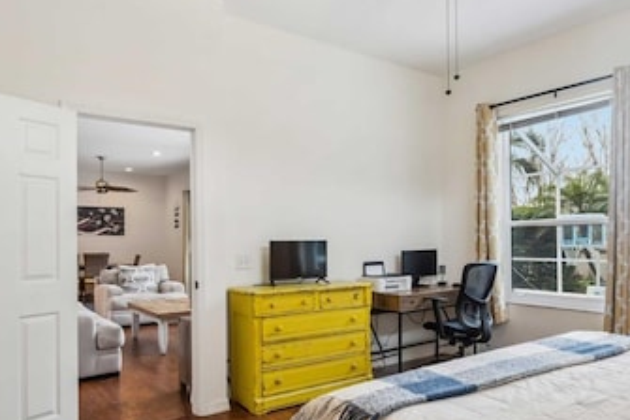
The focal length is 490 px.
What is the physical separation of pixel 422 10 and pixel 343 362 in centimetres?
270

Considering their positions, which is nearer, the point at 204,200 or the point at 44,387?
the point at 44,387

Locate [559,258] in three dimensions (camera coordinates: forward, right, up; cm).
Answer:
(404, 211, -42)

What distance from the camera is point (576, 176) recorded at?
13.1 feet

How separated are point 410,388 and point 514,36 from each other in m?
3.46

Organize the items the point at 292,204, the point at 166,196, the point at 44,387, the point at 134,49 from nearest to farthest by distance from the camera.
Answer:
the point at 44,387, the point at 134,49, the point at 292,204, the point at 166,196

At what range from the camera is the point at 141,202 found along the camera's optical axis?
9965 millimetres

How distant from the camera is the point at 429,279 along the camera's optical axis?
472cm

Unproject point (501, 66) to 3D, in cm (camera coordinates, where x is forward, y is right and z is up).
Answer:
(446, 171, 129)

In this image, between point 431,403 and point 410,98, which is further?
point 410,98

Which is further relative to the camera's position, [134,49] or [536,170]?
[536,170]

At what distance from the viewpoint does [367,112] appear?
459cm

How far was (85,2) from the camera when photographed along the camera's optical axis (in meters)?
3.23

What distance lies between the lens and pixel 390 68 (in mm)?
4762

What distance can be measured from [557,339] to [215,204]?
2445 mm

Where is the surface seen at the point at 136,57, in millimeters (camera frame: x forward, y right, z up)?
(3380, -1120, 962)

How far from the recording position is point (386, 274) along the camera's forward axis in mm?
4555

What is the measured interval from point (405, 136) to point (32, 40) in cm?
305

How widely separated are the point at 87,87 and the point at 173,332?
164 inches

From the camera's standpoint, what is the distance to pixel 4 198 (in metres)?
2.76

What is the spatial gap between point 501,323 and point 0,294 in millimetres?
3675

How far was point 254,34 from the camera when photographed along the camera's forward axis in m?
3.95

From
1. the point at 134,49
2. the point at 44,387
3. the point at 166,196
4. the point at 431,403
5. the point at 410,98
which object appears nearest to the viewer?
the point at 431,403
